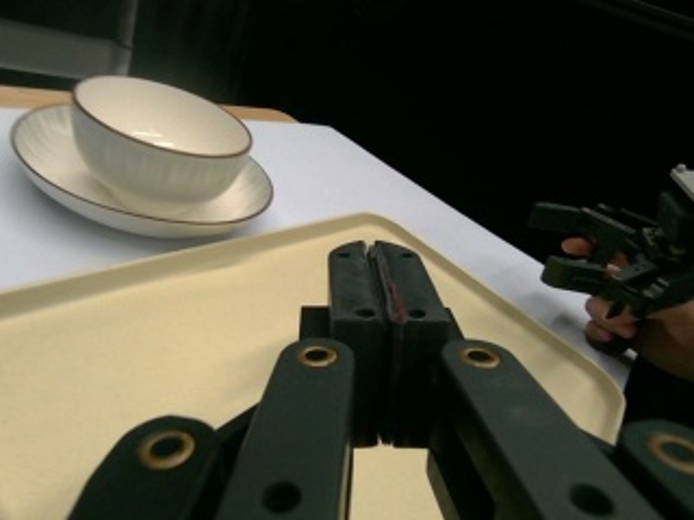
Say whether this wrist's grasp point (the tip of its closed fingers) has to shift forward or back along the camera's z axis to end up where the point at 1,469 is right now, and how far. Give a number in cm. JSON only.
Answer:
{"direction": "forward", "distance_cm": 4.8}

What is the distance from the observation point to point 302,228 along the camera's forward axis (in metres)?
0.379

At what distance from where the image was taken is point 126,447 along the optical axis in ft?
0.179

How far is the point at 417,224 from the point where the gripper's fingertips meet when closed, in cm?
42.2

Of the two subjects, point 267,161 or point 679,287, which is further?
point 267,161

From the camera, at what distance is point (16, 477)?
162mm

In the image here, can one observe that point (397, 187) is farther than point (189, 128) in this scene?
Yes

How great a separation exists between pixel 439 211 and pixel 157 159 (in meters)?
0.396

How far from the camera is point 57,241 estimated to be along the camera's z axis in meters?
0.273

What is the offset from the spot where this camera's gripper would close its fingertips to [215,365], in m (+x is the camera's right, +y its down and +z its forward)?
(-0.073, 0.047, 0.129)

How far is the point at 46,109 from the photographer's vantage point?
13.13 inches

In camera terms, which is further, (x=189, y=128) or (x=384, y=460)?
(x=189, y=128)

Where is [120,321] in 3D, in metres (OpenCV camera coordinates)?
(-0.118, 0.032, 0.239)

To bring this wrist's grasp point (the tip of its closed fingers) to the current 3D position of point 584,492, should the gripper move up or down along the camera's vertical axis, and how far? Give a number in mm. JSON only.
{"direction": "down", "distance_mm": 17}

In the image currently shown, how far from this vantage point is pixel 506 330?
1.319ft

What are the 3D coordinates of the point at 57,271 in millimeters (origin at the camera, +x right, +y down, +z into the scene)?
(-162, 7, 254)

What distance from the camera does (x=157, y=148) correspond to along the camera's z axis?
0.265m

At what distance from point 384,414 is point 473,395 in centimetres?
2.4

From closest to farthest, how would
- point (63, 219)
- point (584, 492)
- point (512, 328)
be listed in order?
point (584, 492)
point (63, 219)
point (512, 328)

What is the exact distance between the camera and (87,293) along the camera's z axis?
24.2 centimetres

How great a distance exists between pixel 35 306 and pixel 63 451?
80 mm

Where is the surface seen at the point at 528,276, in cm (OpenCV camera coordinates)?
(20.1, 1.8, 53.4)

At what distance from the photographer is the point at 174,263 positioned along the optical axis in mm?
283

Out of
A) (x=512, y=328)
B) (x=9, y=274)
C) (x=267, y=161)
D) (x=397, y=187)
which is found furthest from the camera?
(x=397, y=187)

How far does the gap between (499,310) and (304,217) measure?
0.631 feet

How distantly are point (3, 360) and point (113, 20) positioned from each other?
176.9cm

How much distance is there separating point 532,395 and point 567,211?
1.318ft
